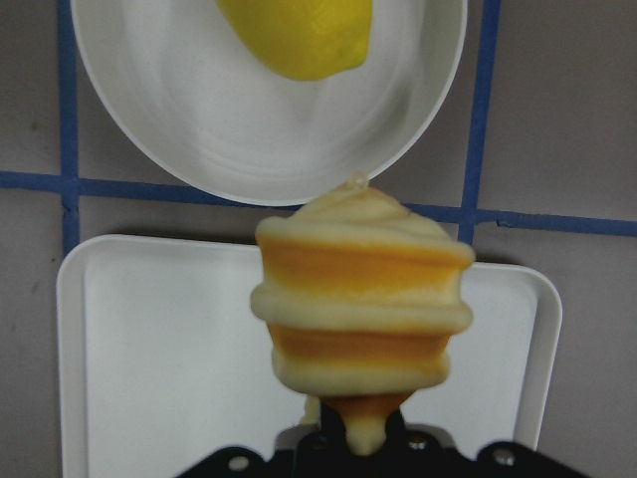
Operator: If I drew a straight line from the spot at pixel column 562, row 184 to the spot at pixel column 120, row 300, how long would it be? In cm, please. No need to be exact.
Robot: 28 centimeters.
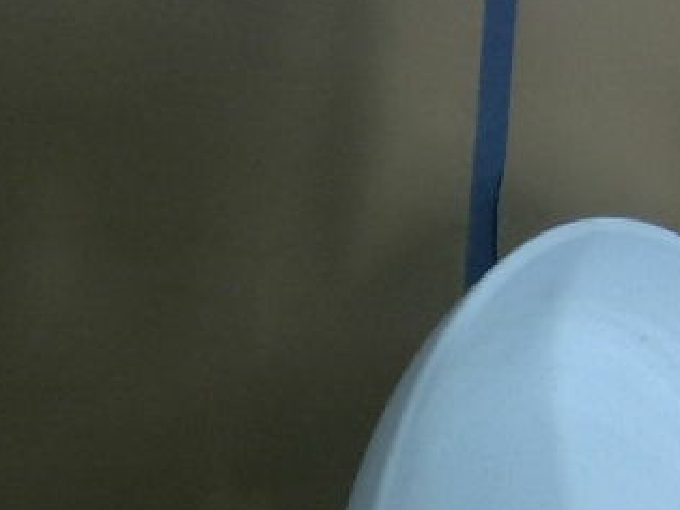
Operator: If I drew a straight line from the spot at pixel column 446, row 496 to the spot at pixel column 614, row 463, how long would it be? In cm, please. No need to be exact.
Robot: 5 centimeters.
